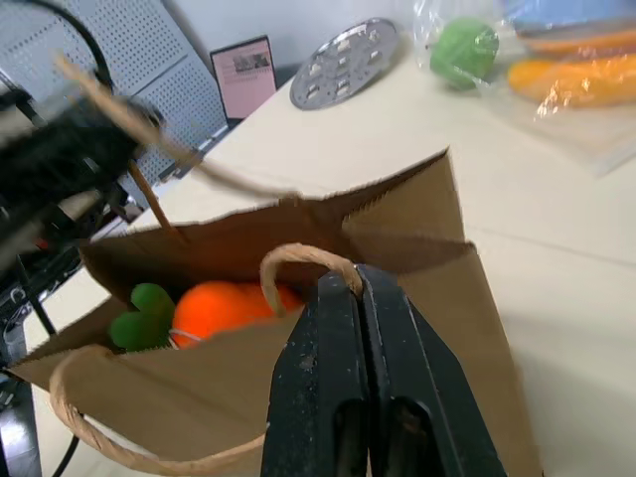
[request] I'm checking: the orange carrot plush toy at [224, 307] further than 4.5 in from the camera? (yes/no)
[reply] Yes
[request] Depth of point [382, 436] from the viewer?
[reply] 2.4 in
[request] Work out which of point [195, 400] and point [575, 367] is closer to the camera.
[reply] Point [195, 400]
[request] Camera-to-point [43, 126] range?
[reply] 5.7 in
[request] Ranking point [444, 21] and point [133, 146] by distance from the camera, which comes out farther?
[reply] Point [444, 21]
